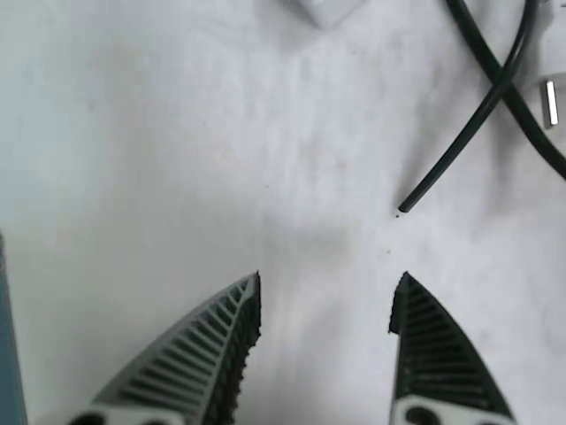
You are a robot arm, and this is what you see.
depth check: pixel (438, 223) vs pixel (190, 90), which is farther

pixel (190, 90)

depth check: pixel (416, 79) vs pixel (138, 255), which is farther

pixel (138, 255)

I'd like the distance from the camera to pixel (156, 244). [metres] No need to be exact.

0.17 m

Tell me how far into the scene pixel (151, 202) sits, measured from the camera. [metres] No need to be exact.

0.17 m

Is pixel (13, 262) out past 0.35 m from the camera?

no

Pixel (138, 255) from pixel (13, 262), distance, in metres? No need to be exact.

0.07 m

